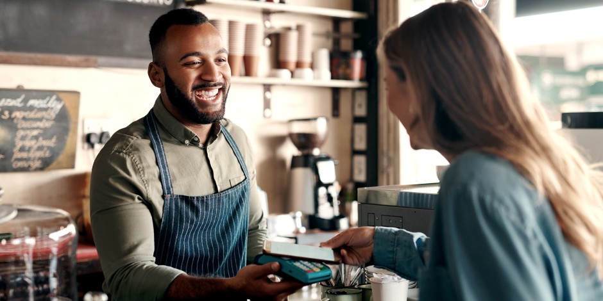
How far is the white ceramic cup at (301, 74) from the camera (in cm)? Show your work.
Edge pixels: (292, 74), (313, 74)
True span ≈ 12.9 cm
Span in pixels = 313 - 292 = 21 px
Focal length ≈ 690 px
Distance = focal length × true span / span in pixels = 690 × 12.9 / 21 = 423.9 cm
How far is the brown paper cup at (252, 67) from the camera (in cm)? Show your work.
Edge pixels: (251, 55), (251, 76)
True span ≈ 12.5 cm
Span in pixels = 76 - 55 = 21 px
Distance = focal length × true span / span in pixels = 690 × 12.5 / 21 = 410.7 cm
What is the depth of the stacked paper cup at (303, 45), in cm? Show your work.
Edge pixels: (304, 23), (304, 67)
True span ≈ 27.3 cm
Span in pixels = 67 - 23 = 44 px
Distance = focal length × true span / span in pixels = 690 × 27.3 / 44 = 428.1 cm
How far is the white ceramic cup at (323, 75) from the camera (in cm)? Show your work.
Edge pixels: (313, 74), (331, 74)
True span ≈ 11.1 cm
Span in pixels = 331 - 313 = 18 px
Distance = focal length × true span / span in pixels = 690 × 11.1 / 18 = 425.5 cm
